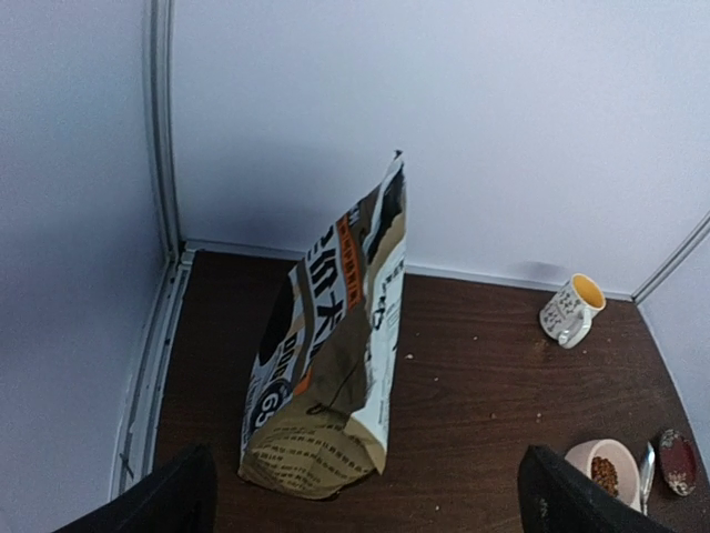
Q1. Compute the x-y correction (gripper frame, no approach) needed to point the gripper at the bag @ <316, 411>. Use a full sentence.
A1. In the end effector's frame, pointing the fingers straight at the bag @ <316, 411> calls for a shift of 1.3 in to the left and 3.4 in down.

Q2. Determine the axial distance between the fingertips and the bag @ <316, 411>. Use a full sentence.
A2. Moving straight along its axis, the tool tip reaches the level of the bag @ <316, 411> after 4.4 in.

